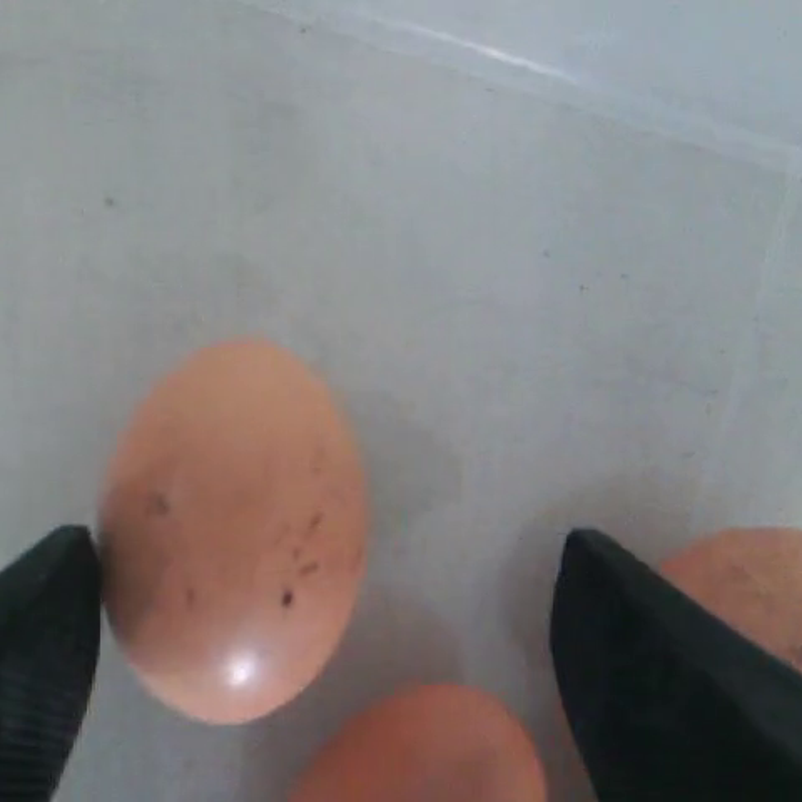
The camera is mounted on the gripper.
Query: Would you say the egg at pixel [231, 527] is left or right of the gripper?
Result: In the photo, the egg at pixel [231, 527] is found to the left of the gripper.
